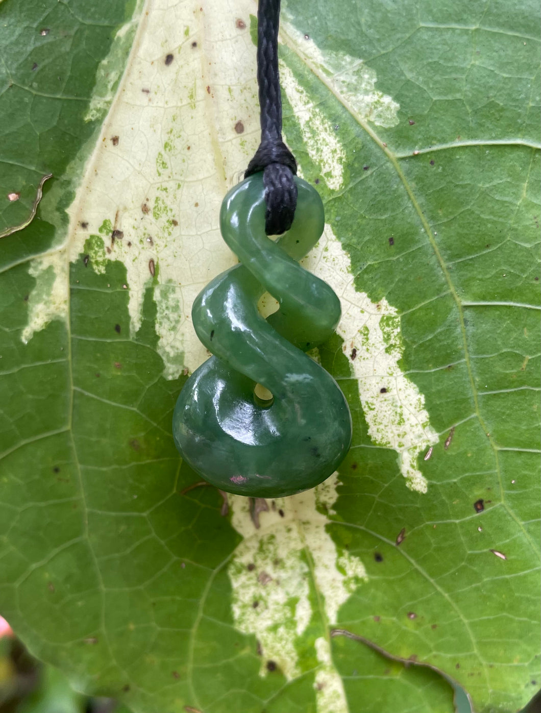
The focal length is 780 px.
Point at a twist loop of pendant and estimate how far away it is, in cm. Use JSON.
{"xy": [264, 359], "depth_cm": 10.6}
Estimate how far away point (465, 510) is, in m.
0.128
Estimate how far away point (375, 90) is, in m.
0.121
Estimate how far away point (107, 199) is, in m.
0.122
